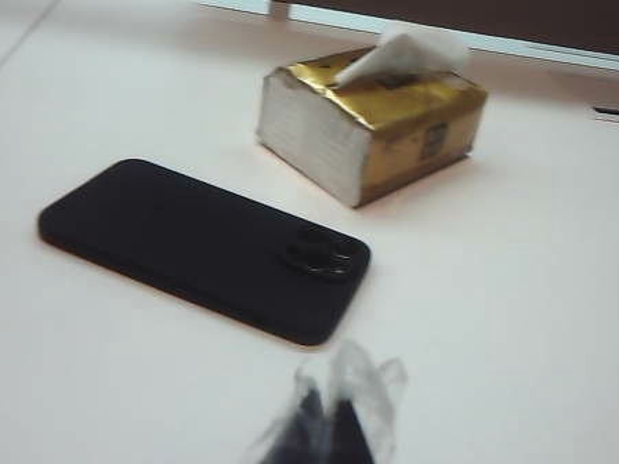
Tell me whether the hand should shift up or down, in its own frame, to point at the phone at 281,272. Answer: down
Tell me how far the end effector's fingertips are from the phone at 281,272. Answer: about 9.0 inches
